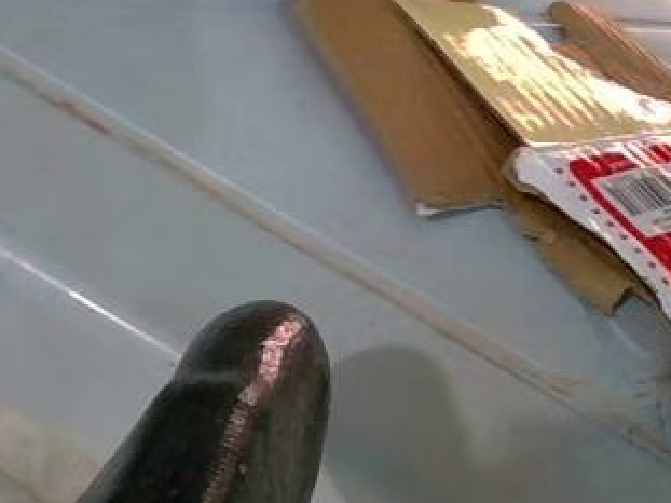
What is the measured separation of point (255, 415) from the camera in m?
0.08

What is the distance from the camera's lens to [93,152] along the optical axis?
14.5cm

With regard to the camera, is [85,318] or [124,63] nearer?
[85,318]

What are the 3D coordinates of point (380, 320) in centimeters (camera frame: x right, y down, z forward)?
(0.7, 1.1, 13.8)

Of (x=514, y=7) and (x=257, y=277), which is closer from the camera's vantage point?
(x=257, y=277)

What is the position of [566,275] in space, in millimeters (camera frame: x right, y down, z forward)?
(41, 4, 152)

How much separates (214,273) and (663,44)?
168 mm

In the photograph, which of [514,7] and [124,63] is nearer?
[124,63]

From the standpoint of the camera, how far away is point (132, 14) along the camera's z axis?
0.17m

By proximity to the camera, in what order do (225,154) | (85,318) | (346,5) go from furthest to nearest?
1. (346,5)
2. (225,154)
3. (85,318)

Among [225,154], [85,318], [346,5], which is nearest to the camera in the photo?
[85,318]

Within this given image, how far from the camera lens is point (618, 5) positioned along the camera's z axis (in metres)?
0.25

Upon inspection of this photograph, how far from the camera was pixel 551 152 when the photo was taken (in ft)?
0.53

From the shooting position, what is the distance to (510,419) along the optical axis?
131mm

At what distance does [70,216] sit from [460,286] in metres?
0.06

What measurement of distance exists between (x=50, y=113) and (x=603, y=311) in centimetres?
9.7

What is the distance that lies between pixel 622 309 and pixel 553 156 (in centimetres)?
3.2

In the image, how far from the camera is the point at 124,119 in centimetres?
15.1

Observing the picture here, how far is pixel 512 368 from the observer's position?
138 millimetres

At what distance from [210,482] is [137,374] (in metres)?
0.06

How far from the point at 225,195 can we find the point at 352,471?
51 mm

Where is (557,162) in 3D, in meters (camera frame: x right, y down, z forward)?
(0.041, -0.017, 0.160)

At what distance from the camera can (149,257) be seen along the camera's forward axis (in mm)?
134
